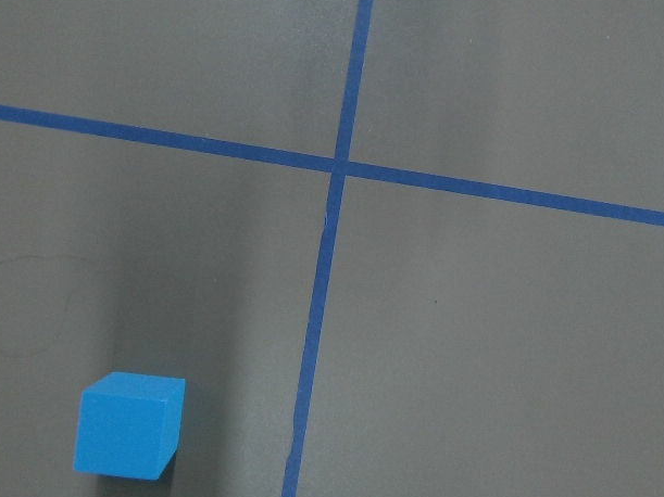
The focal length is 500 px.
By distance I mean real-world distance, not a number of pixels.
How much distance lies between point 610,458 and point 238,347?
283 millimetres

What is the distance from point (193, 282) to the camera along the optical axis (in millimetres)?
348

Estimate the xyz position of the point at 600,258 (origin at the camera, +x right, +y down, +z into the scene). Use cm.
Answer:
(19.5, 0.8, 36.4)

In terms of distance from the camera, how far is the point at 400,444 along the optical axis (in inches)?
14.04

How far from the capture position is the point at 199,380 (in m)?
0.348

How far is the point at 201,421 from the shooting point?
349mm

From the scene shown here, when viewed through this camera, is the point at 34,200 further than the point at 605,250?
No

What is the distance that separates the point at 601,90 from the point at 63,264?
400 millimetres

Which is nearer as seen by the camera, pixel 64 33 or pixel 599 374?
pixel 64 33

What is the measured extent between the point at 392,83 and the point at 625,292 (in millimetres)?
228

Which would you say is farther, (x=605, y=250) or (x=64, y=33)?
(x=605, y=250)

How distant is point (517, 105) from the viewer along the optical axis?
0.360 meters

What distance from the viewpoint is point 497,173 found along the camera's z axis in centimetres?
35.9

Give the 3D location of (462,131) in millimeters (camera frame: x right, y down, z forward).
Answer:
(93, -83, 358)

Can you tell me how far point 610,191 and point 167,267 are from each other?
0.321 meters

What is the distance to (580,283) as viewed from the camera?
1.193 ft

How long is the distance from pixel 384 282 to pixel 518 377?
12.0cm

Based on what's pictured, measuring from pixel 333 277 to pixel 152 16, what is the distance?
0.219 metres

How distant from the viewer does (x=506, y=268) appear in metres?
0.360

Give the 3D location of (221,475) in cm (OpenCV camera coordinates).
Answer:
(-7.8, 15.9, 35.0)

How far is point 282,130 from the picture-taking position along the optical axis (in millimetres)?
350
